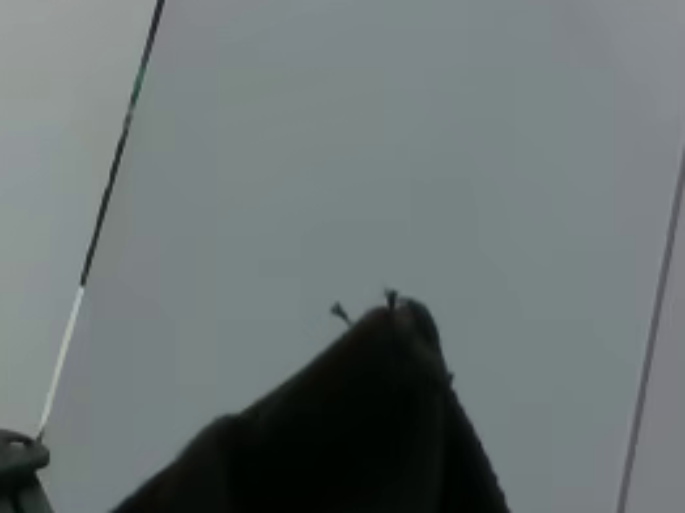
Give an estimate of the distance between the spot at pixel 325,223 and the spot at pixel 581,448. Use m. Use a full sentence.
The actual distance between the spot at pixel 325,223 and the spot at pixel 581,448 is close to 0.213m.
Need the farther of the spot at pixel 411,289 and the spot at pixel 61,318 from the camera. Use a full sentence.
Between the spot at pixel 411,289 and the spot at pixel 61,318, the one lying at greater depth is the spot at pixel 61,318.
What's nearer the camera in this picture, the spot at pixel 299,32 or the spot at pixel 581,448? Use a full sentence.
Between the spot at pixel 581,448 and the spot at pixel 299,32, the nearer to the camera turns out to be the spot at pixel 581,448.
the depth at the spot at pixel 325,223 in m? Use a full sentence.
From the viewpoint of this photo, the spot at pixel 325,223 is 0.833m away.
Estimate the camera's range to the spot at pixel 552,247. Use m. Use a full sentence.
Along the camera's viewing axis, the spot at pixel 552,247 is 0.735m out.
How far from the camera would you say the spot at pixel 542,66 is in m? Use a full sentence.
The depth of the spot at pixel 542,66 is 0.785m.
